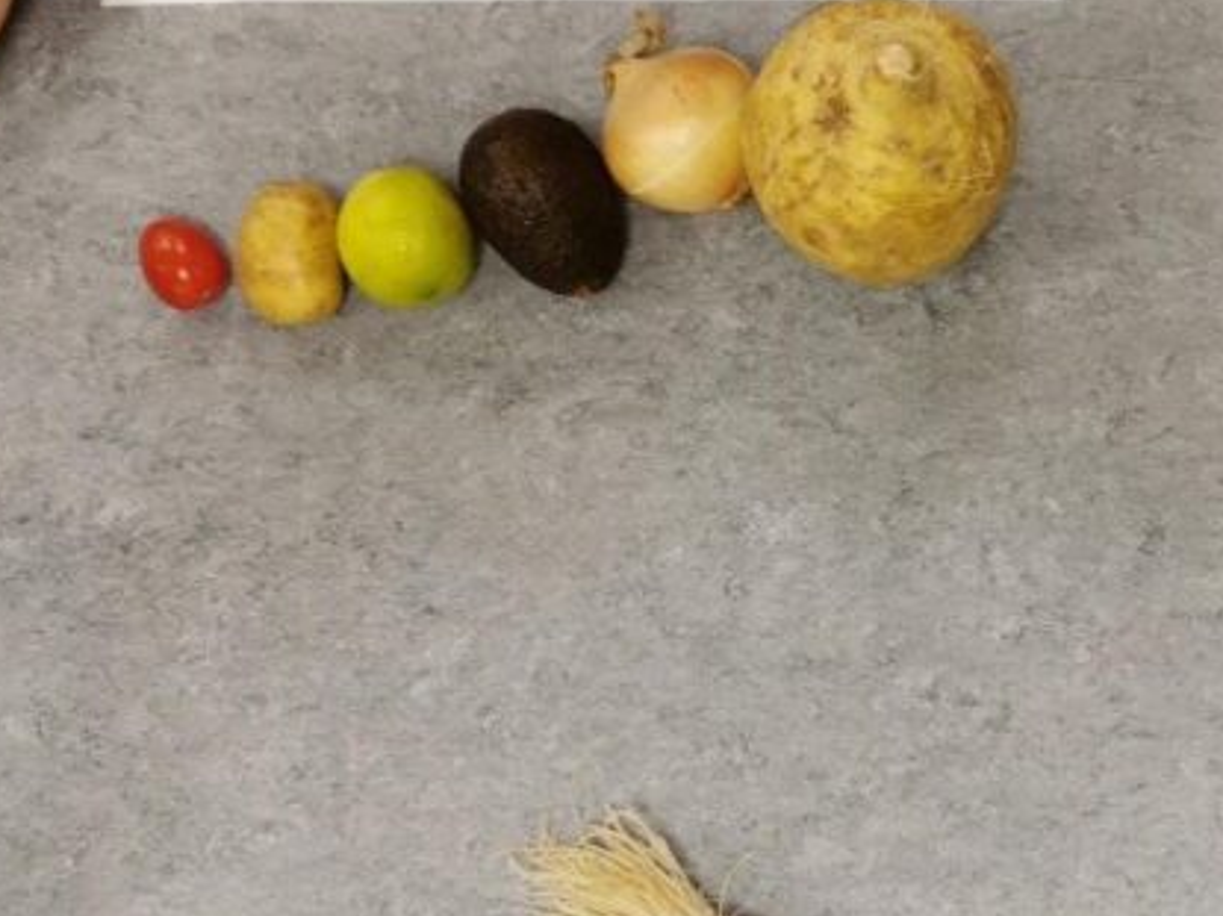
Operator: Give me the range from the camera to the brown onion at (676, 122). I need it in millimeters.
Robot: The brown onion at (676, 122) sits about 1093 mm away.
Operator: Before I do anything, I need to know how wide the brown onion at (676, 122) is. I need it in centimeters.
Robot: It's about 6.3 cm across.
